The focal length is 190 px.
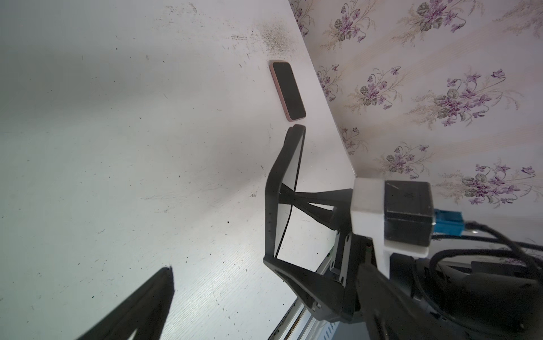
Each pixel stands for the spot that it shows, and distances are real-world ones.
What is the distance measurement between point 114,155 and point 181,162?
0.288 feet

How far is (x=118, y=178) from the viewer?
0.26m

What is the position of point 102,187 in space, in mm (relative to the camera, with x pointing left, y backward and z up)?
(219, -253, -25)

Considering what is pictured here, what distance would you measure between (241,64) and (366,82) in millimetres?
421

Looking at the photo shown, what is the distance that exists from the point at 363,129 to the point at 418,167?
204 mm

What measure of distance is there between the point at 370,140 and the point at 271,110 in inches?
16.24

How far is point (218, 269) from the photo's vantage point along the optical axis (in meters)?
0.33

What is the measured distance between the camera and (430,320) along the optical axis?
6.0 cm

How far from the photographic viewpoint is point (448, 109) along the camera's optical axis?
514 mm

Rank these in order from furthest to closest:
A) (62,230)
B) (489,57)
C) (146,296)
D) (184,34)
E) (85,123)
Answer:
(489,57), (184,34), (85,123), (62,230), (146,296)

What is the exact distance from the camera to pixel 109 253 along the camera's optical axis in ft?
0.81

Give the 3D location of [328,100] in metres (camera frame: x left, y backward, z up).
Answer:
(-0.230, -0.721, 0.238)

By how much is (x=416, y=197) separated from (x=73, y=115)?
1.238 ft

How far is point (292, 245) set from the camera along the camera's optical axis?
0.43m

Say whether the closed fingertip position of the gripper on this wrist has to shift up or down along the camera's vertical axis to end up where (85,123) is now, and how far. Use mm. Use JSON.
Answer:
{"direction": "up", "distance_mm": 106}

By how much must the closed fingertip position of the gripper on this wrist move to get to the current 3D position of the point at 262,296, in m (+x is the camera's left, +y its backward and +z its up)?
(0.009, -0.273, -0.181)

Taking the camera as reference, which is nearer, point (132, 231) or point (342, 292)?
point (342, 292)

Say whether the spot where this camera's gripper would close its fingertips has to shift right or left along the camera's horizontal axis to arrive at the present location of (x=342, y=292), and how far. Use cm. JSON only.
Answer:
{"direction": "right", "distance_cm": 6.3}

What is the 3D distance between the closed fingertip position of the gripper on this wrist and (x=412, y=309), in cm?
5.8

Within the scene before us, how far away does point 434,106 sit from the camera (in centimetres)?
53.0

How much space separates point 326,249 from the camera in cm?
50.3

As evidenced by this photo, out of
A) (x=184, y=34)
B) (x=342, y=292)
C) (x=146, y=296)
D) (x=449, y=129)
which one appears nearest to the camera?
(x=146, y=296)

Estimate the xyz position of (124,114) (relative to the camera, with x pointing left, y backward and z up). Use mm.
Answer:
(211, -282, 74)

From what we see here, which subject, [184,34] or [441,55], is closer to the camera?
[184,34]

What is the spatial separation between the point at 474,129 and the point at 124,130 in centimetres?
78.0

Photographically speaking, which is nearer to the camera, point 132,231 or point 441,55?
point 132,231

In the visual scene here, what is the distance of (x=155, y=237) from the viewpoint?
0.28 meters
